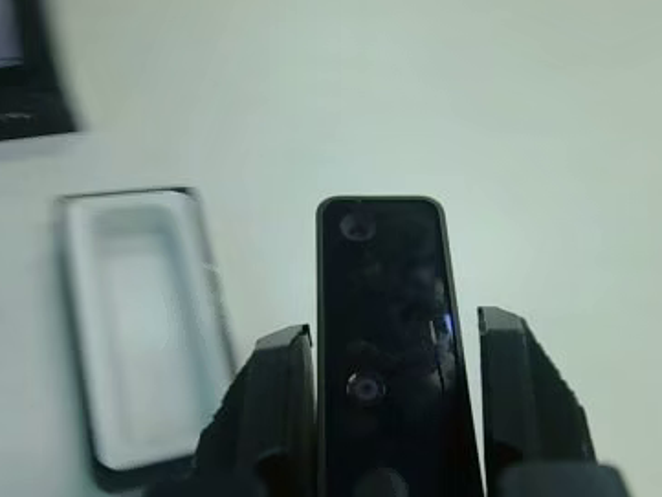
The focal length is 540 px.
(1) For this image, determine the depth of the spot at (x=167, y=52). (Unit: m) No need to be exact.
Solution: 0.31
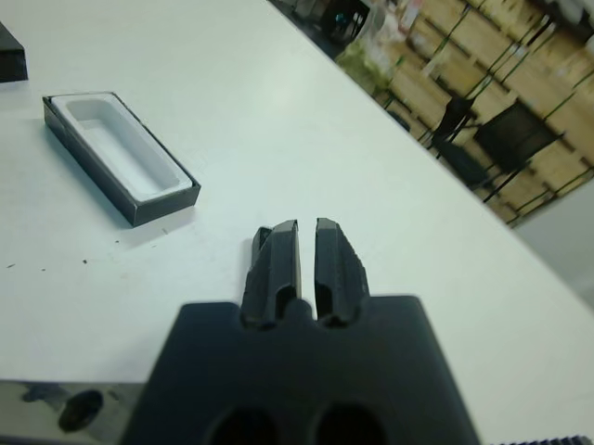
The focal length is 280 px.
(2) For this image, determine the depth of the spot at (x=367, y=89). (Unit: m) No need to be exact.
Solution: 2.30
